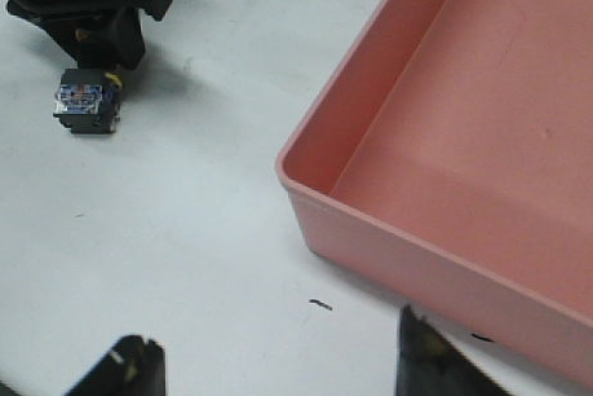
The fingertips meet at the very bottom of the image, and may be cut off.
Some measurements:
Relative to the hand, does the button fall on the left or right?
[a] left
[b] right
[a] left
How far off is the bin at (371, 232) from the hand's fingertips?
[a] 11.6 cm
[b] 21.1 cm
[b] 21.1 cm
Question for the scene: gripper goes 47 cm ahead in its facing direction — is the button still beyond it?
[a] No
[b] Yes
[a] No
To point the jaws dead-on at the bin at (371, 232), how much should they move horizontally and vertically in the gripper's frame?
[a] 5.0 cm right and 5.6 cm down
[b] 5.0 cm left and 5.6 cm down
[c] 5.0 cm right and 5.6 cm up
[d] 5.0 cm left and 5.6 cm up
[a] 5.0 cm right and 5.6 cm down
